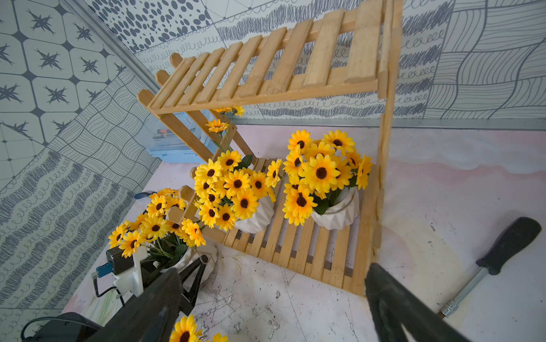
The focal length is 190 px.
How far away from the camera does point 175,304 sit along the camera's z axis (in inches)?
3.64

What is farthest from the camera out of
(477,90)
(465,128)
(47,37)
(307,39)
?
(47,37)

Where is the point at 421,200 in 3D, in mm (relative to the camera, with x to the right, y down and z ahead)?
(255, 52, 321)

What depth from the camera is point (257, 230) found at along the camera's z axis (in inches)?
14.93

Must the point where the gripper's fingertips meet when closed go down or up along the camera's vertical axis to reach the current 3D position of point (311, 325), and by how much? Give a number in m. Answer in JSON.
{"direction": "down", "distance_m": 0.177}

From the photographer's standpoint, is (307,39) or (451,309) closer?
(307,39)

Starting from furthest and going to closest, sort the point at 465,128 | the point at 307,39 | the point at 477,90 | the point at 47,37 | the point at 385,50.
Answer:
the point at 47,37
the point at 465,128
the point at 477,90
the point at 307,39
the point at 385,50

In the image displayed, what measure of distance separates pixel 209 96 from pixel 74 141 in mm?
601

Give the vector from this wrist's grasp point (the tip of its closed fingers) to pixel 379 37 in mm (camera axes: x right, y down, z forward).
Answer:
(80, -140, 46)

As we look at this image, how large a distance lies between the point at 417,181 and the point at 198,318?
1.551 feet

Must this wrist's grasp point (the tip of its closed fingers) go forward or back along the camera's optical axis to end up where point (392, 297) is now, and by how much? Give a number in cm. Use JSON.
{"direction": "back", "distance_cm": 2.2}

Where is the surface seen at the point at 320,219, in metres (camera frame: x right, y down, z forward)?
(0.080, 0.077, 0.307)

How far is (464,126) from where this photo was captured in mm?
367

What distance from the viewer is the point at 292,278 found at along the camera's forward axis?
0.341 metres

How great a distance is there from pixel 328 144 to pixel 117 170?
28.22 inches

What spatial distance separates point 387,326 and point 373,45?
0.156 metres

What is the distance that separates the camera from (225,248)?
0.426m

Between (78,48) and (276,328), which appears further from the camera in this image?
(78,48)

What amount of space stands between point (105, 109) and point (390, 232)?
0.816 m

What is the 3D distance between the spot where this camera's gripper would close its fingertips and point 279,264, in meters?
0.269

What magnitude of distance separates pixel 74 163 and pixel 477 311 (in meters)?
0.902

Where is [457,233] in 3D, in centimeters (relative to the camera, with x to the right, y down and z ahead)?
(27.8, 9.1, 28.3)

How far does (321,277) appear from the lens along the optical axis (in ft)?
1.005

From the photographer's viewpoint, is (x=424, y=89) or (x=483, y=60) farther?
(x=424, y=89)

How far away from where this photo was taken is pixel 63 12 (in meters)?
0.505

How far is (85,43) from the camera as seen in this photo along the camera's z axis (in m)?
0.546

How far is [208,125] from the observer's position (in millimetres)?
343
